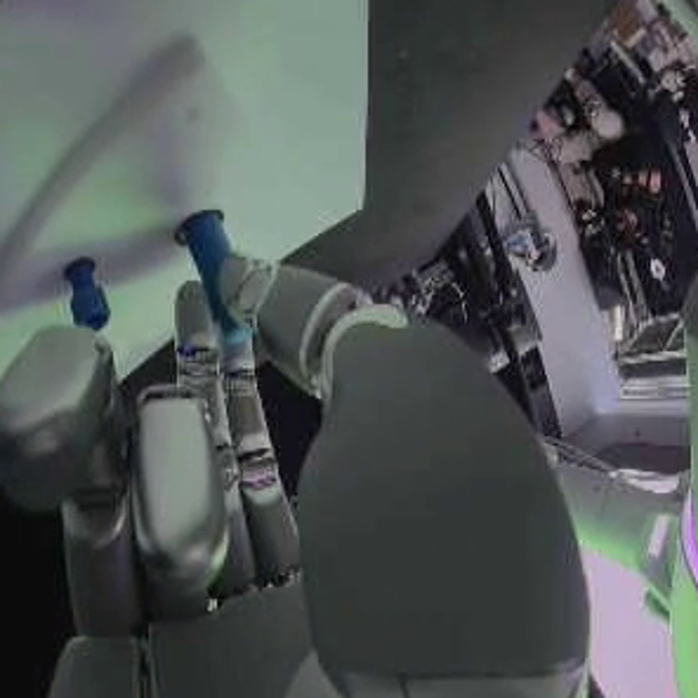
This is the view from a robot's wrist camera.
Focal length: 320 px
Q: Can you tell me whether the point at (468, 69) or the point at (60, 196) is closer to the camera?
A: That's the point at (60, 196).
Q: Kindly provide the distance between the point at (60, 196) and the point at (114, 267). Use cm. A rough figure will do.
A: My estimate is 5cm.
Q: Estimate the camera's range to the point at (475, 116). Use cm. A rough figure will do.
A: Roughly 19cm from the viewpoint.
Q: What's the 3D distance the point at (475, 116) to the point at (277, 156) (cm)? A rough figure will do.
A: About 15cm apart.
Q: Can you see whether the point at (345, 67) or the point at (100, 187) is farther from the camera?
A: It would be the point at (345, 67).
